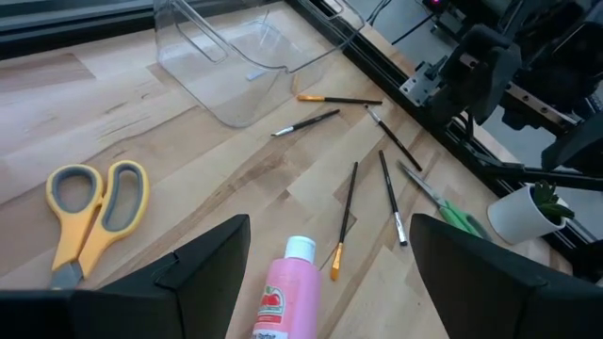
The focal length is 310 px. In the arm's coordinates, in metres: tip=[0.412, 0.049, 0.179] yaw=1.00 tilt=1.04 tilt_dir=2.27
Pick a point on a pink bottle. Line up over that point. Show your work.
Pink bottle: at (285, 321)
Going straight down, the gripper lands at: (215, 317)
Offset right in the image ≈ 0.043 m
Offset up in the image ≈ -0.007 m
Image right, in the arm's axes = (cos(yaw), sin(yaw)) = (cos(1.00), sin(1.00)) = (0.540, 0.841)
Image up, in the arm's axes = (-sin(yaw), cos(yaw)) = (-0.841, 0.540)
Move = offset right * image right + offset up * image up = 0.043 * (0.540, 0.841) + (-0.007) * (-0.841, 0.540) = (0.029, 0.032) m
Goal = tip + move = (0.412, 0.049) + (0.029, 0.032) = (0.441, 0.081) m
Distance to move = sqrt(0.029^2 + 0.032^2) = 0.043 m
Lined up before the move (within 0.02 m)? 0.043 >= 0.02, so no
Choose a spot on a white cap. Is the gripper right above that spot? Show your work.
White cap: at (300, 249)
Going straight down, the gripper lands at: (215, 317)
Offset right in the image ≈ 0.057 m
Offset up in the image ≈ 0.054 m
Image right, in the arm's axes = (cos(yaw), sin(yaw)) = (cos(1.00), sin(1.00)) = (0.540, 0.841)
Image up, in the arm's axes = (-sin(yaw), cos(yaw)) = (-0.841, 0.540)
Move = offset right * image right + offset up * image up = 0.057 * (0.540, 0.841) + 0.054 * (-0.841, 0.540) = (-0.015, 0.077) m
Goal = tip + move = (0.412, 0.049) + (-0.015, 0.077) = (0.397, 0.126) m
Distance to move = sqrt((-0.015)^2 + 0.077^2) = 0.078 m
Lined up (within 0.02 m)? 0.078 >= 0.02, so no
